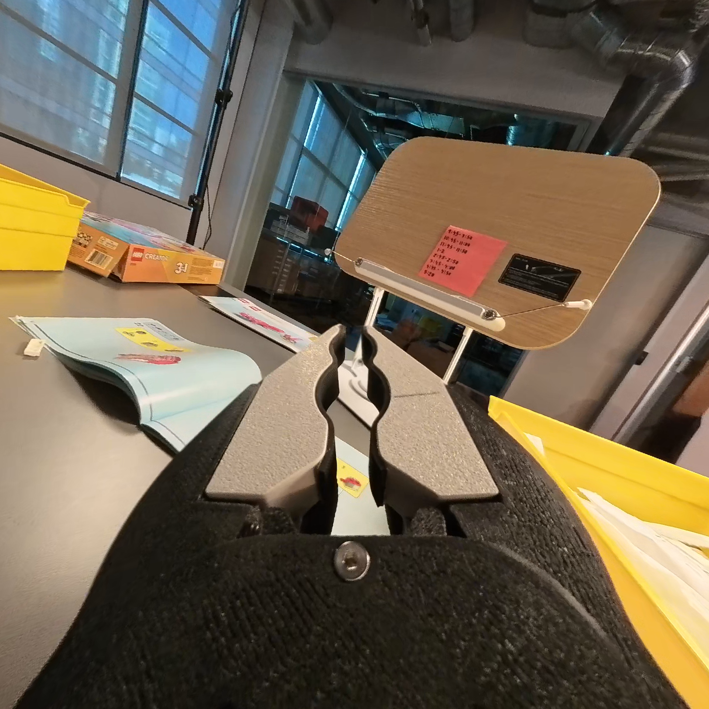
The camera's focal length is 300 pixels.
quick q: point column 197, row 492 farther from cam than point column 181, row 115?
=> no
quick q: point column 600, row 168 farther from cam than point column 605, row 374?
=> no
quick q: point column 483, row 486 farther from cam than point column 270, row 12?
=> no
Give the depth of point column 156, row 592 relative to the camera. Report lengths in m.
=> about 0.047 m
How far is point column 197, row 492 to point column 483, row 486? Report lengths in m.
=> about 0.063 m
